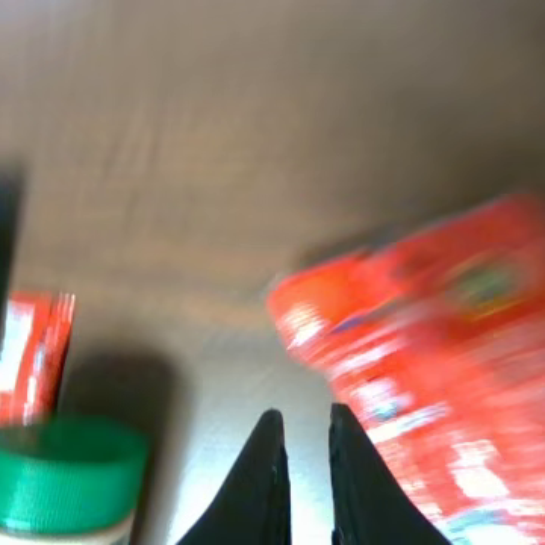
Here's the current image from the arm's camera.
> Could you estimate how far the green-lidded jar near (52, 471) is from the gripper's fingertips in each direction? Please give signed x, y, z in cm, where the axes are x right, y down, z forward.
(-8.2, 3.3, 6.9)
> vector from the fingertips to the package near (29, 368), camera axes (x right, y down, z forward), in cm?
(-12.1, 1.0, 12.8)
